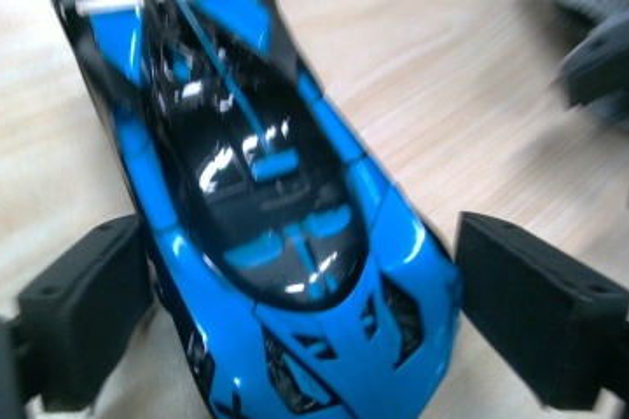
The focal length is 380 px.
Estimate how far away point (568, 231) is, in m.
0.131
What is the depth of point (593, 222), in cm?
13.4
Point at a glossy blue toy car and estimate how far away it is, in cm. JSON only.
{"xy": [308, 290], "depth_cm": 7.7}
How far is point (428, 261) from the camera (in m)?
0.082
